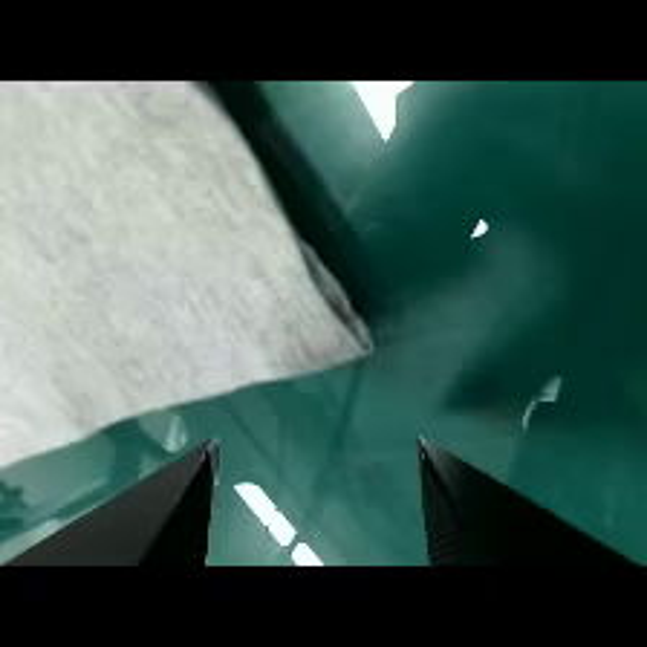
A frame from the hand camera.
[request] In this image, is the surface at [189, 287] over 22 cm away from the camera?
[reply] no
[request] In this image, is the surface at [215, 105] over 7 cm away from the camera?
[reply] yes
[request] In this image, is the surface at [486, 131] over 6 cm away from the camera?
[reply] yes
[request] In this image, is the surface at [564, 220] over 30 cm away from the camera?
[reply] no
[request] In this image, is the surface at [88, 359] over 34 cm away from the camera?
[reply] no
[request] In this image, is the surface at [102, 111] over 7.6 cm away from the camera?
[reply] yes
